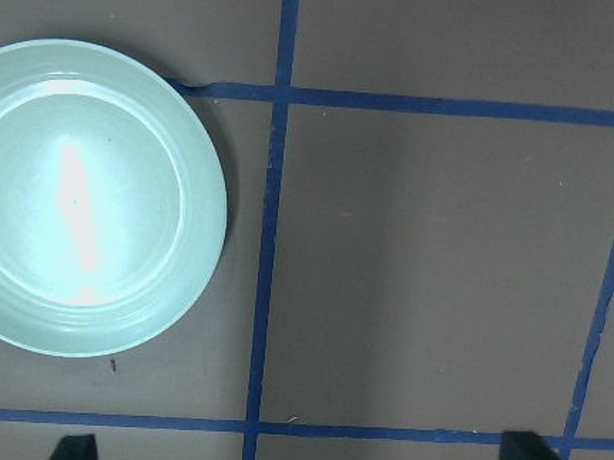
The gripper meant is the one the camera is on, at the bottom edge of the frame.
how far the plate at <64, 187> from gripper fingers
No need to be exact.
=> 311 millimeters
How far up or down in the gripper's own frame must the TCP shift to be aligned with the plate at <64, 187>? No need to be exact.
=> up 45 millimeters
